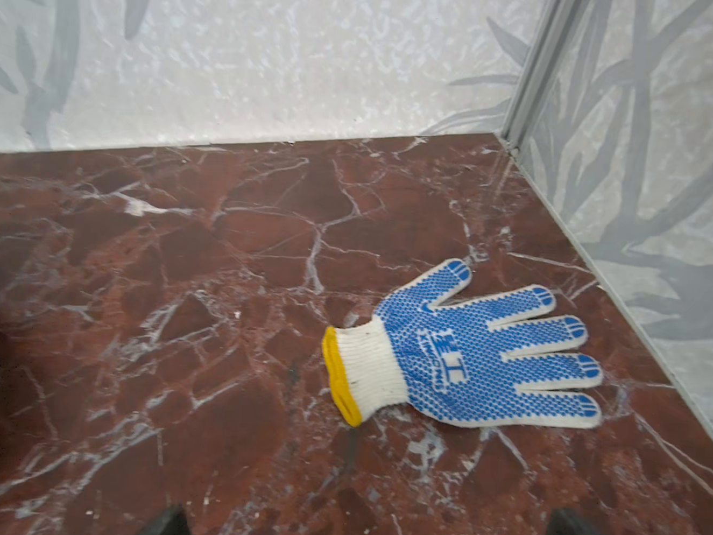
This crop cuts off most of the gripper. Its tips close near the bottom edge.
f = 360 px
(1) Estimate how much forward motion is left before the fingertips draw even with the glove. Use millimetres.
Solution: 178 mm.
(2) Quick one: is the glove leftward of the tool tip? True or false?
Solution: False.
